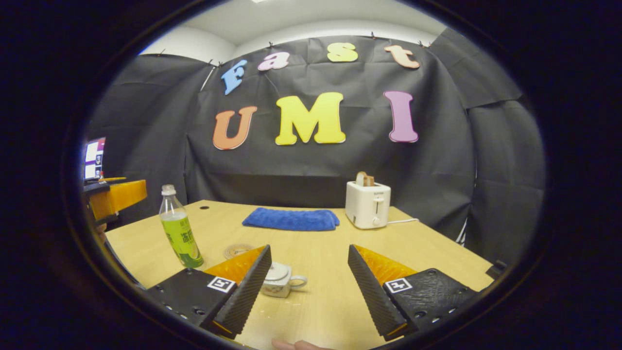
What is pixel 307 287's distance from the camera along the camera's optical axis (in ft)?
0.855

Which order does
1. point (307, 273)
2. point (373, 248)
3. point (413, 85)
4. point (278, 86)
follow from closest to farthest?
point (307, 273) < point (373, 248) < point (413, 85) < point (278, 86)

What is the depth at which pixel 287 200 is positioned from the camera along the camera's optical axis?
86.1cm

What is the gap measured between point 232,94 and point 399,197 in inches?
48.71

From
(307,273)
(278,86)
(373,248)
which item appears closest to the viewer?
(307,273)

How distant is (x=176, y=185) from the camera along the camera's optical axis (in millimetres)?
804

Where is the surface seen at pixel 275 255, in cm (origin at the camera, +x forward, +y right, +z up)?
(38.0, -8.7, -19.5)

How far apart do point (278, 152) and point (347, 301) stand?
776 mm

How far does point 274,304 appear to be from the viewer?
20.2cm

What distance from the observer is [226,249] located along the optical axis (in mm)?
378

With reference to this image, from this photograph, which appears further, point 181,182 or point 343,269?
point 181,182

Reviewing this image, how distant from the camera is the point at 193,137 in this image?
2.690ft

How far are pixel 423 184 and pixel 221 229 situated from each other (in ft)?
3.064

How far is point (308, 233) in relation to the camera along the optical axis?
1.761 feet

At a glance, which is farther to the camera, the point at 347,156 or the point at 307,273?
the point at 347,156

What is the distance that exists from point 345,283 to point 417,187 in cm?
66.8

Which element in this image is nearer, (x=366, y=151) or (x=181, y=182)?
(x=366, y=151)

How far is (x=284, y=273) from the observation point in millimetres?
219

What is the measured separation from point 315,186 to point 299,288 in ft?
1.983

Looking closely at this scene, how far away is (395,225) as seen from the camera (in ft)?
1.820

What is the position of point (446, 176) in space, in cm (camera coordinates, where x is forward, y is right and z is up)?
(60.6, 71.6, 7.8)

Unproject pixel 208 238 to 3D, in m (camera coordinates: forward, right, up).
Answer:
(0.419, -0.324, -0.179)

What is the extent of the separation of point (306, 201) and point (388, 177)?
17.55 inches
